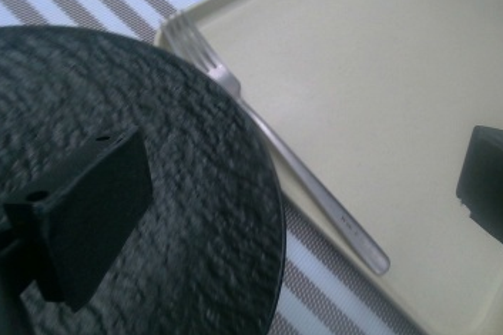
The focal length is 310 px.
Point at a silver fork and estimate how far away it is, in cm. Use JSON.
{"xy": [190, 46], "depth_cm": 19.4}
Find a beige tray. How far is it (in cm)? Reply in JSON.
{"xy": [374, 73], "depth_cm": 22.6}
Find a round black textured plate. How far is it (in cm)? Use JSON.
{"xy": [77, 83], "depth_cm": 15.9}
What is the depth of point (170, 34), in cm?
18.8
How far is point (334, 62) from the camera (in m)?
0.222
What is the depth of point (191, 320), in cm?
13.1
